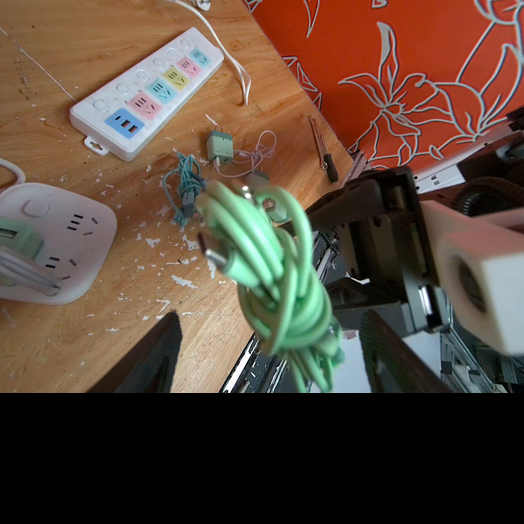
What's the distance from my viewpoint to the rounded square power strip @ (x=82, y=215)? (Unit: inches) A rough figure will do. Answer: 9 inches
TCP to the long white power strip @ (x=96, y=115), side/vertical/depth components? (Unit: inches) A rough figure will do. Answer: 8 inches to the left, 2 inches up, 9 inches forward
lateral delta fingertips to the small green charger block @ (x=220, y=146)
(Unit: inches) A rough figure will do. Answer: 3 inches to the left
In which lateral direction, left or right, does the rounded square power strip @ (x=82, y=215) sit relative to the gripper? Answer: left
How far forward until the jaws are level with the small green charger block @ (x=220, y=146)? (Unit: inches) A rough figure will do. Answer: 13 inches
